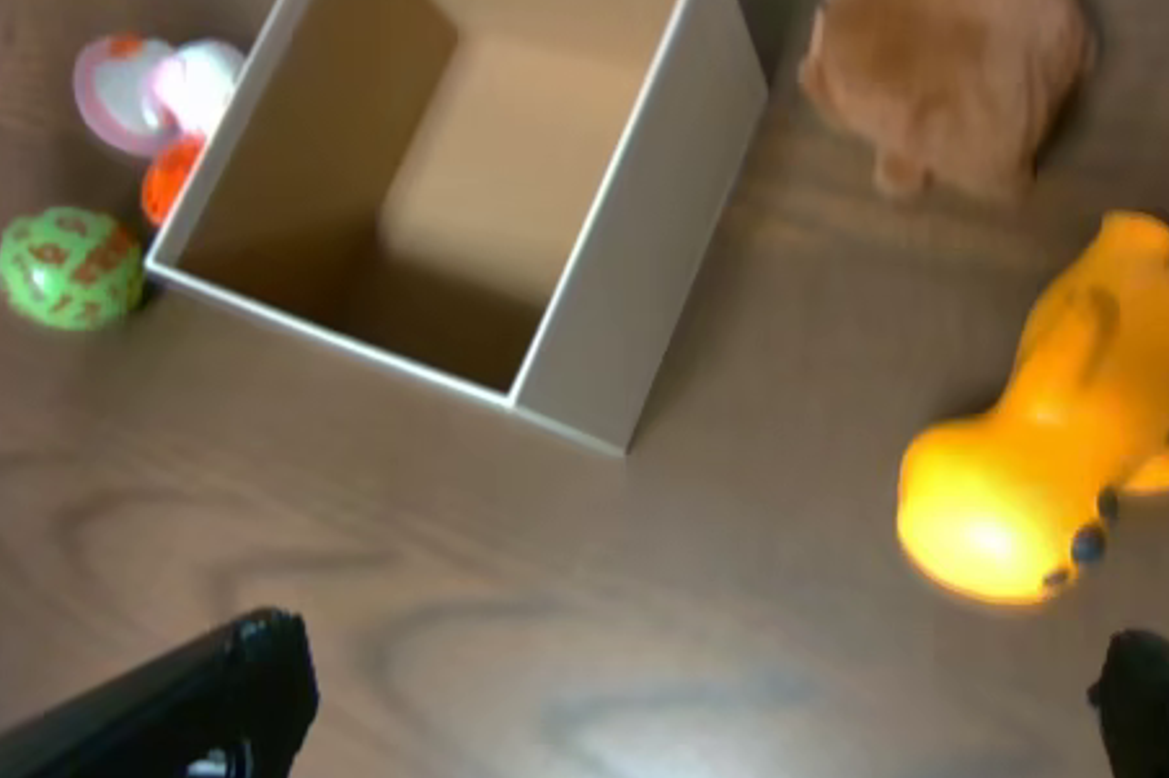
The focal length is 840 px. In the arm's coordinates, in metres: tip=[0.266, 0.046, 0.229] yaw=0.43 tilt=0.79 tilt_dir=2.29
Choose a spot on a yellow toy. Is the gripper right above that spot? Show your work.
Yellow toy: at (1020, 471)
Going straight down, the gripper lands at: (878, 669)
Offset right in the image ~ 0.053 m
Offset up in the image ~ 0.059 m
Image right, in the arm's axes = (cos(yaw), sin(yaw)) = (cos(0.43), sin(0.43)) = (0.909, 0.417)
Image up, in the arm's axes = (-sin(yaw), cos(yaw)) = (-0.417, 0.909)
Move = offset right * image right + offset up * image up = 0.053 * (0.909, 0.417) + 0.059 * (-0.417, 0.909) = (0.024, 0.076) m
Target = tip + move = (0.266, 0.046) + (0.024, 0.076) = (0.290, 0.122) m
Distance to move = sqrt(0.024**2 + 0.076**2) = 0.080 m
Lined up (within 0.02 m)? 0.080 >= 0.02, so no
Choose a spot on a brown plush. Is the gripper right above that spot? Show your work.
Brown plush: at (945, 68)
Going straight down, the gripper lands at: (878, 669)
Offset right in the image ~ 0.042 m
Offset up in the image ~ 0.200 m
Image right, in the arm's axes = (cos(yaw), sin(yaw)) = (cos(0.43), sin(0.43)) = (0.909, 0.417)
Image up, in the arm's axes = (-sin(yaw), cos(yaw)) = (-0.417, 0.909)
Move = offset right * image right + offset up * image up = 0.042 * (0.909, 0.417) + 0.200 * (-0.417, 0.909) = (-0.045, 0.199) m
Target = tip + move = (0.266, 0.046) + (-0.045, 0.199) = (0.221, 0.245) m
Distance to move = sqrt((-0.045)**2 + 0.199**2) = 0.204 m
Lined up (within 0.02 m)? 0.204 >= 0.02, so no
